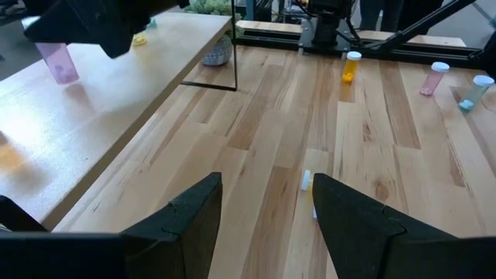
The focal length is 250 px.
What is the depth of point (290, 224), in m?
0.31
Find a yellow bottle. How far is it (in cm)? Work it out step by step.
Position in the image: (353, 56)
Opposite edges: (344, 82), (355, 52)
Size in the image = √((355 - 344)² + (82 - 52)²) = 32 px
Real size ≈ 6.3 cm
Distance = focal length × real size / size in the image = 250 × 6.3 / 32 = 49.2 cm
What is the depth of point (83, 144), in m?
0.21
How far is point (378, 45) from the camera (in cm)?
59.9
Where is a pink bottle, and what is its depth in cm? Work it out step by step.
Position in the image: (439, 67)
Opposite edges: (427, 95), (442, 63)
Size in the image = √((442 - 427)² + (95 - 63)²) = 35 px
Real size ≈ 6.4 cm
Distance = focal length × real size / size in the image = 250 × 6.4 / 35 = 45.7 cm
